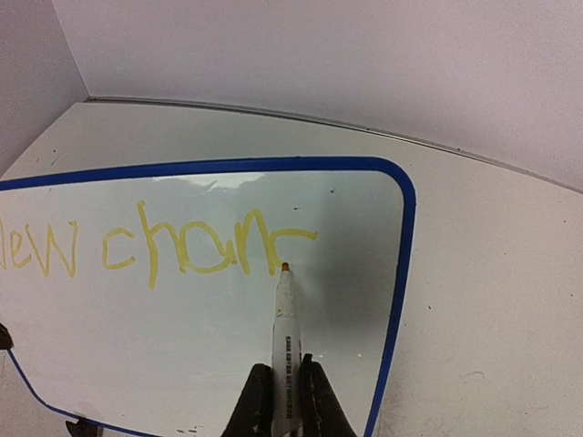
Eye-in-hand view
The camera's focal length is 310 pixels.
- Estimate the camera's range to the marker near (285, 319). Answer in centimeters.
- approx. 10.2 centimeters
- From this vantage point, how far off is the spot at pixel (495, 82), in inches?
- approx. 13.2 inches
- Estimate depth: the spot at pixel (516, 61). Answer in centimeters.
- approx. 29.7 centimeters
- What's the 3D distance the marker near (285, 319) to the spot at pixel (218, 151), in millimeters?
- approx. 376 millimeters
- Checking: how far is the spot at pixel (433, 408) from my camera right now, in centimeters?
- approx. 21.8 centimeters
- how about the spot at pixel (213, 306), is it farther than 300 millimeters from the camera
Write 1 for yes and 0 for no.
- 0
